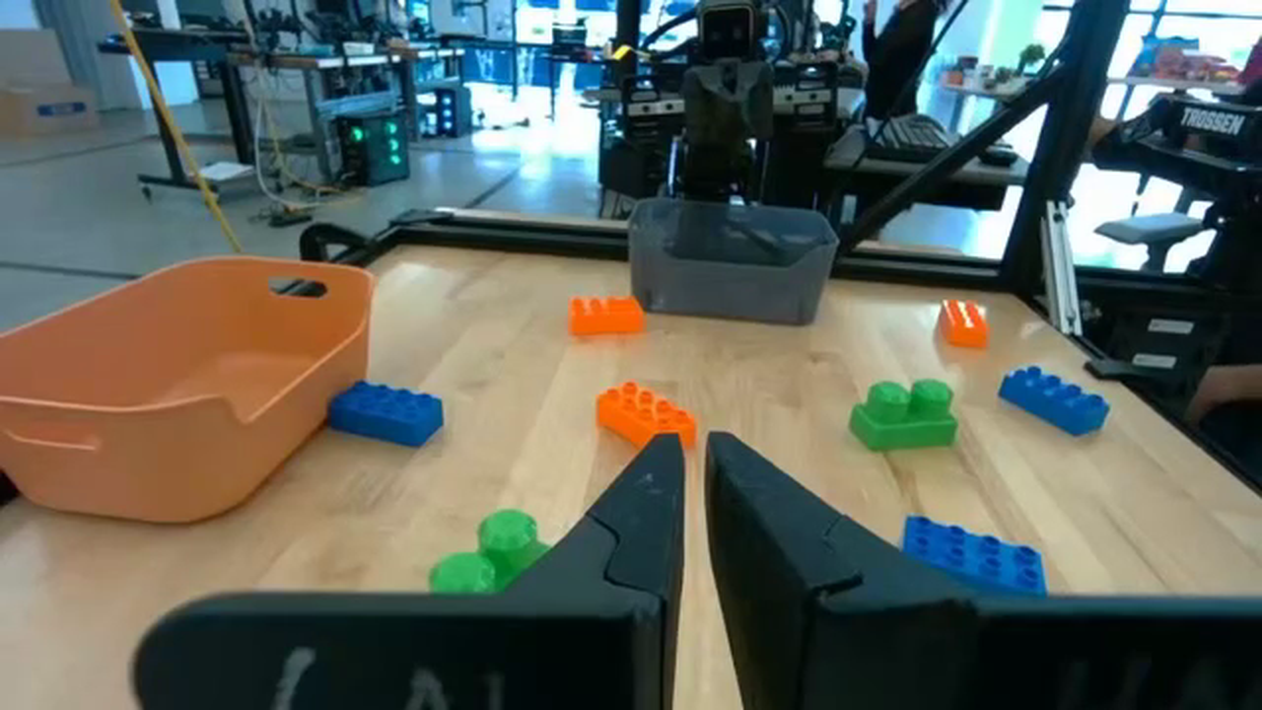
Would you mind estimating how wide the blue block @ (383, 413) is in centimetres? Number only.
Answer: 3
Figure out whether the blue brick @ (996, 565) or the green block @ (900, 421) is nearer the camera.
Answer: blue brick
What gripper opening do I need for the green block @ (900, 421) in centimetres? Number only.
Answer: 4
Guess the length of the blue block @ (383, 413). [centimetres] Number only.
Answer: 7
How long would the green block @ (900, 421) be if I held it up to a ruler in centimetres? Number only.
Answer: 6
